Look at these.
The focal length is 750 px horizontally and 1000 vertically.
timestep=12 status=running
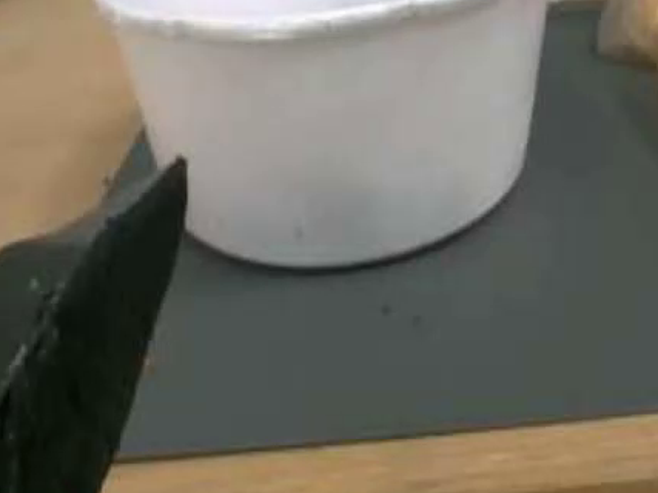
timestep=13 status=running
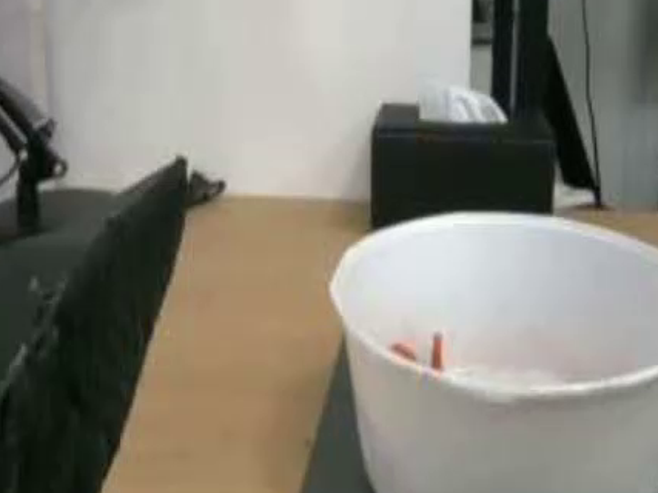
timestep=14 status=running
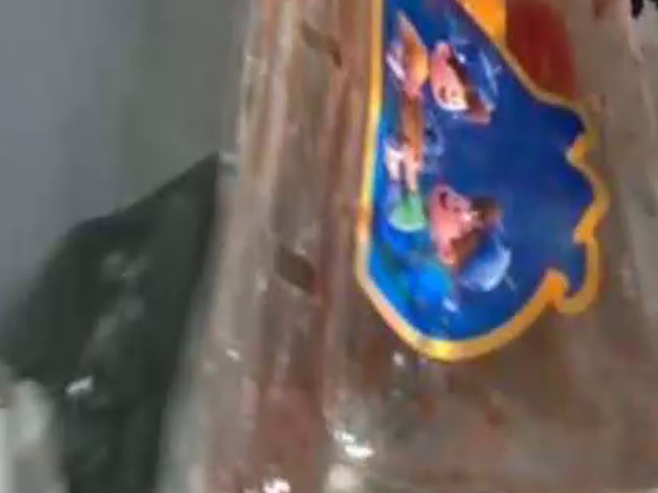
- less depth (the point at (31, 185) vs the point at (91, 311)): The point at (91, 311)
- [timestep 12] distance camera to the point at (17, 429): 9 cm
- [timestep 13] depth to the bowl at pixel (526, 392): 36 cm
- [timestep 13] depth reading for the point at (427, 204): 81 cm
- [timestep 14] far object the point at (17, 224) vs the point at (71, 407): The point at (17, 224)
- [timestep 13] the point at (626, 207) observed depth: 286 cm
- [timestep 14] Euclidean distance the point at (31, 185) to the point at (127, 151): 2 cm
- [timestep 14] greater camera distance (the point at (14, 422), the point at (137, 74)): The point at (137, 74)
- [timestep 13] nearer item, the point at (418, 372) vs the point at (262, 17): The point at (418, 372)
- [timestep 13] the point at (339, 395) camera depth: 57 cm
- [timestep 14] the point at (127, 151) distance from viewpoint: 15 cm
